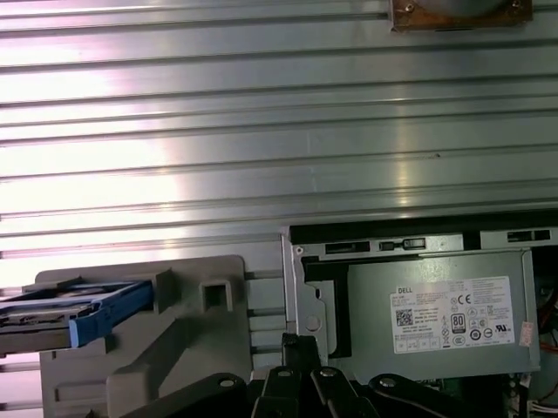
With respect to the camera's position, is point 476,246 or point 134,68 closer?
point 476,246

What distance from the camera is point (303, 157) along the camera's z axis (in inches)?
14.75

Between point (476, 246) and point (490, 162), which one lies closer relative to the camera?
point (476, 246)

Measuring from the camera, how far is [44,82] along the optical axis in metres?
0.370

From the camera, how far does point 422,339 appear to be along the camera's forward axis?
213 mm

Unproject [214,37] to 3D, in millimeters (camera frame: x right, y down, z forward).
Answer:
(-71, -192, 375)

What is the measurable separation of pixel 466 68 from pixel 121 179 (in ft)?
1.311

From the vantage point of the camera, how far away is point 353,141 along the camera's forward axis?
37.7cm

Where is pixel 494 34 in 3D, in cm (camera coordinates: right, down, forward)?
(24.2, -20.2, 38.4)

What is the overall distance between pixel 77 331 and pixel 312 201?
246 millimetres

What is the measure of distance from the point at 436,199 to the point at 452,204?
19 mm

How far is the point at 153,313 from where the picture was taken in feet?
1.169

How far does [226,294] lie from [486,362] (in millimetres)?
212

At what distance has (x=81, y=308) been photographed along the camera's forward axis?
0.735 ft

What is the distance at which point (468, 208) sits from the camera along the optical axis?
378 millimetres

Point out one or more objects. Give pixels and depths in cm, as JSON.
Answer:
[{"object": "stand", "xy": [173, 340], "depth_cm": 31.6}, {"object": "disk", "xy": [79, 317], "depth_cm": 20.9}]

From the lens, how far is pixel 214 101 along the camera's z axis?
1.226ft
